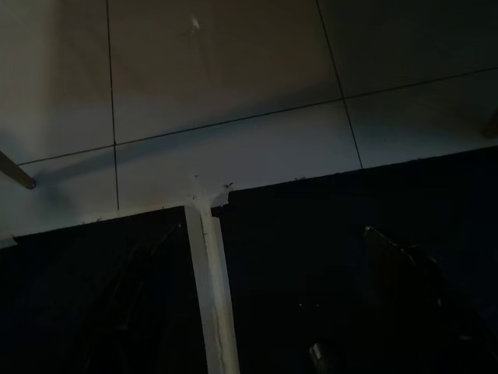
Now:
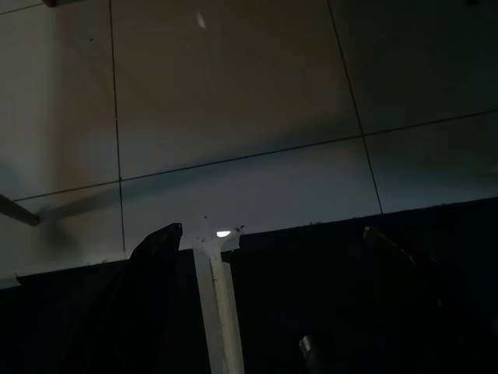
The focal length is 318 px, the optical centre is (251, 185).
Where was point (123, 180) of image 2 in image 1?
[117, 144]
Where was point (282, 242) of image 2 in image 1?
[269, 197]
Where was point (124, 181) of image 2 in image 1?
[119, 145]
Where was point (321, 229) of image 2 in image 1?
[306, 184]
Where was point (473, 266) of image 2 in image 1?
[447, 214]
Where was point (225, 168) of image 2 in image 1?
[214, 131]
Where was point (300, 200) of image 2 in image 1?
[286, 158]
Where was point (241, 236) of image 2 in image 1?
[230, 192]
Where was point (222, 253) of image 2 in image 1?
[212, 209]
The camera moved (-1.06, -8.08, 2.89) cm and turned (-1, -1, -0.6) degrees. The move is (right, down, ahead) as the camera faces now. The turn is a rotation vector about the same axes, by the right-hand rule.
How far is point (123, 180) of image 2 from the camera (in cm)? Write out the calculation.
Match in image 1: (117, 144)
Lens distortion: small
Without the rotation = (117, 144) rotated by (1, 1, 0.6) degrees = (124, 137)
Parallax in y = 137 - 180 = -43 px
Pixels from centre = 137 - 185 = -48 px
Depth = (focal length × move down - pixels from centre × move ahead) / parallax = (318 × (-8.08) - (-48) × 2.89) / (-43) = (-2569.44 - (-138.72)) / (-43) = -2430.72 / (-43) = 56.5 cm
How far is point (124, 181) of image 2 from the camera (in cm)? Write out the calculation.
Match in image 1: (119, 145)
Lens distortion: small
Without the rotation = (119, 145) rotated by (1, 1, 0.6) degrees = (126, 138)
Parallax in y = 138 - 181 = -43 px
Pixels from centre = 138 - 185 = -47 px
Depth = (focal length × move down - pixels from centre × move ahead) / parallax = (318 × (-8.08) - (-47) × 2.89) / (-43) = (-2569.44 - (-135.83)) / (-43) = -2433.61 / (-43) = 56.6 cm
